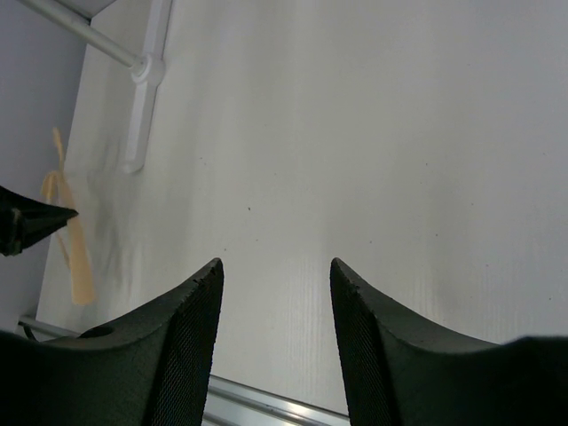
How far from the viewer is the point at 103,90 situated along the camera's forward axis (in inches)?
28.40

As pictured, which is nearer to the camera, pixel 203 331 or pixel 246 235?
pixel 203 331

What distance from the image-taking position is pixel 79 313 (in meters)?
0.61

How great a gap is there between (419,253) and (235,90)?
13.05 inches

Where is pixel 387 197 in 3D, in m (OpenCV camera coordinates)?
(0.098, -0.017, 0.329)

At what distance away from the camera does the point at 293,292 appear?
0.37 m

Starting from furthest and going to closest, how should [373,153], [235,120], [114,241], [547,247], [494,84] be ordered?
1. [114,241]
2. [235,120]
3. [373,153]
4. [494,84]
5. [547,247]

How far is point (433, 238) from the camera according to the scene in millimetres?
299

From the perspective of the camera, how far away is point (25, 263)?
74.4 cm

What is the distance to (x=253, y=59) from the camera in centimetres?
47.2

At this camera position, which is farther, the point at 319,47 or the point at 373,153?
the point at 319,47

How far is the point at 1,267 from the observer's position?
2.332 ft

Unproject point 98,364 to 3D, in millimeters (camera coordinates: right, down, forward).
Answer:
(-25, 20, 47)

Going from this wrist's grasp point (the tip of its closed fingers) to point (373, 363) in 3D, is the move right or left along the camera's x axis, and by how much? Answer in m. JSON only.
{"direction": "right", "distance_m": 0.024}

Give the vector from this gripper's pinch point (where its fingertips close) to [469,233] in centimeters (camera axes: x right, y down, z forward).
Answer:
(15.6, -0.5, 13.4)

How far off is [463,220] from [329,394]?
0.20m

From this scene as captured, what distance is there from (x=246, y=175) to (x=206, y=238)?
3.94 inches

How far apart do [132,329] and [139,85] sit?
613 mm

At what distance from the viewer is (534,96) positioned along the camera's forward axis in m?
0.28

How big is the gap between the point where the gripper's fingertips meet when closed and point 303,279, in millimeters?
223

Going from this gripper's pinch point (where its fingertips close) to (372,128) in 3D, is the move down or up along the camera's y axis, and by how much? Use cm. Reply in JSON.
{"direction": "up", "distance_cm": 10.9}

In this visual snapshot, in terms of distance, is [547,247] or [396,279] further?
[396,279]

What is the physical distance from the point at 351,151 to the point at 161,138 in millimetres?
345

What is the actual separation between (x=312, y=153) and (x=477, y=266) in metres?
0.20

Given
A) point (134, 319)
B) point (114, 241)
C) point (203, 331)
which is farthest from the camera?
point (114, 241)

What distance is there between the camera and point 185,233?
0.49 meters

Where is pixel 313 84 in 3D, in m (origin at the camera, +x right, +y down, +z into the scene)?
(0.035, -0.153, 0.405)
